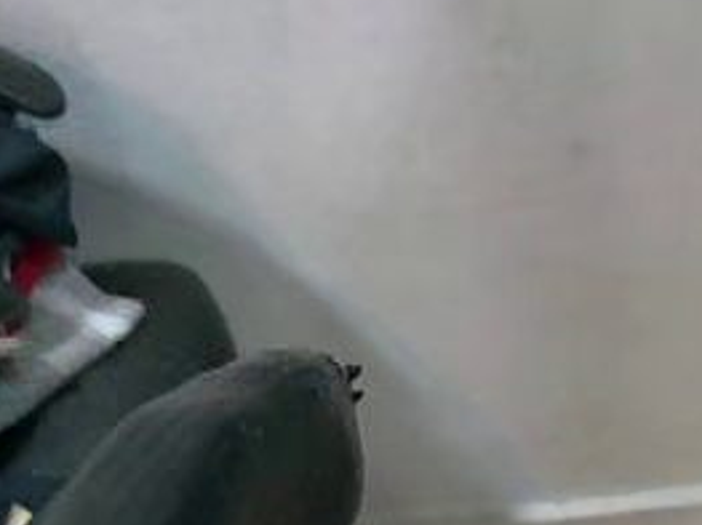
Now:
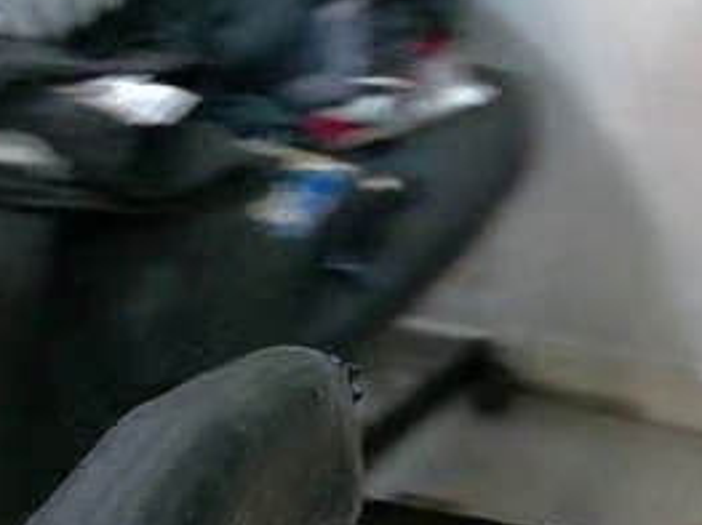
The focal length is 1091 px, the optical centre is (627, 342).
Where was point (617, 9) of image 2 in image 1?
[282, 137]
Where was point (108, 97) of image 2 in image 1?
out of view
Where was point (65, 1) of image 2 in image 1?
out of view
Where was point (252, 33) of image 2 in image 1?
out of view
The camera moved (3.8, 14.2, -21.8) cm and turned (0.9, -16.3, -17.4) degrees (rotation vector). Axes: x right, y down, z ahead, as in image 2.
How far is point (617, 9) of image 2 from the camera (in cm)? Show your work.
Match in image 1: (282, 137)
Lens distortion: small
With the camera's turn undone = (282, 137) rotated by (-0.9, 16.3, 17.4) degrees = (669, 118)
Parallax in y = 118 - 9 = 109 px
Pixels from centre = 118 - 342 = -224 px
Depth = (focal length × move down - pixels from centre × move ahead) / parallax = (1091 × 14.2 - (-224) × (-21.8)) / 109 = (15492.2 - 4883.2) / 109 = 10609 / 109 = 97.3 cm
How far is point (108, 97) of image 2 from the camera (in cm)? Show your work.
Match in image 1: out of view, so can't triangulate
Depth ≈ 68.5 cm
